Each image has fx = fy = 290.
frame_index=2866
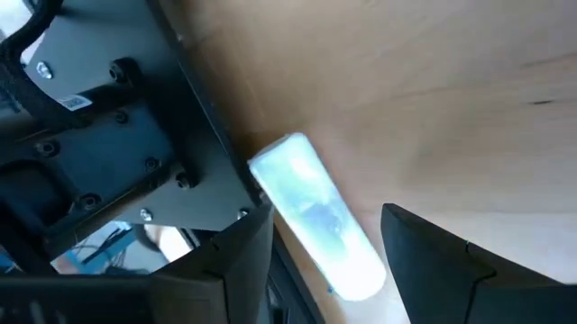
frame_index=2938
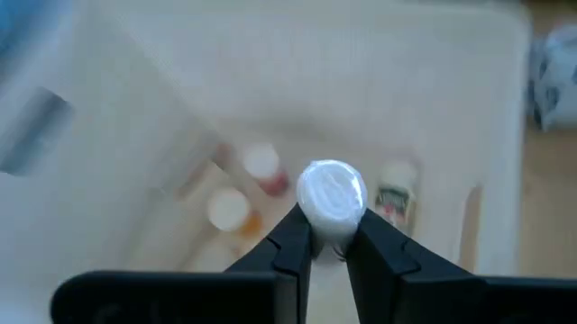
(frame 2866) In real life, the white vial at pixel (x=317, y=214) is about 7.8 cm long.
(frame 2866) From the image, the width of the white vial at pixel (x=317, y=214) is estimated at 2.5 cm.
